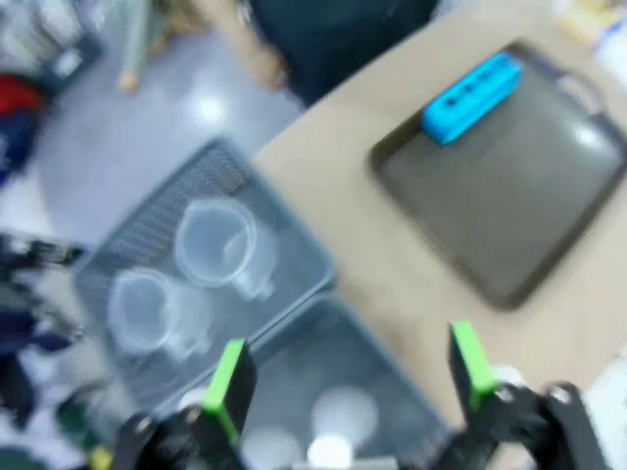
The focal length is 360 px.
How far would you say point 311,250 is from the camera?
47.8 cm

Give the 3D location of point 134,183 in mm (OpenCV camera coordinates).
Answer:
(-943, -298, 1681)

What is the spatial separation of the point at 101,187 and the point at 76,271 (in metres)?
1.624

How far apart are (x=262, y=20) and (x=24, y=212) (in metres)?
2.293

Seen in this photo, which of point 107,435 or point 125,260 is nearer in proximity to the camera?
point 125,260

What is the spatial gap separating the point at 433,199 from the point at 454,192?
3.1 centimetres

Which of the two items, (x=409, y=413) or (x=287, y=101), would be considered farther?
(x=287, y=101)

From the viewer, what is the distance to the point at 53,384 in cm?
139.9

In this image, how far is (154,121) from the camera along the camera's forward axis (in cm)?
174.8

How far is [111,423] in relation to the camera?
1.250 m

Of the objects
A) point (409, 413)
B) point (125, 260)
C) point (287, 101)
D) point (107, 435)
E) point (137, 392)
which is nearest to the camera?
point (137, 392)

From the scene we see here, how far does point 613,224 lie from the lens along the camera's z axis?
40.8 cm

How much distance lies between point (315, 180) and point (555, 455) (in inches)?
18.26

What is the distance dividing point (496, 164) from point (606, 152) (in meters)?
0.221

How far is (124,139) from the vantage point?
1767 millimetres

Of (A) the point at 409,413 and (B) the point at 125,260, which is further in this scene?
(B) the point at 125,260

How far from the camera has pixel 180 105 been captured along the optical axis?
1.738 m

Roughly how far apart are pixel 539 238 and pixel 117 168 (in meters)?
1.958

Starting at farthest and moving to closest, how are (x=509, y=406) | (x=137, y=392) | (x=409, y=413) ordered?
(x=409, y=413) → (x=137, y=392) → (x=509, y=406)

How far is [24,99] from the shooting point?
1652 mm

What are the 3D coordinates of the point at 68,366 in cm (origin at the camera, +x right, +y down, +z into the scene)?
(-131.9, 67.3, 149.0)

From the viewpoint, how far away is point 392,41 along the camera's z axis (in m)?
0.649

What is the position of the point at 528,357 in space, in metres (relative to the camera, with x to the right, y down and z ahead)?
(0.286, 0.157, 0.400)
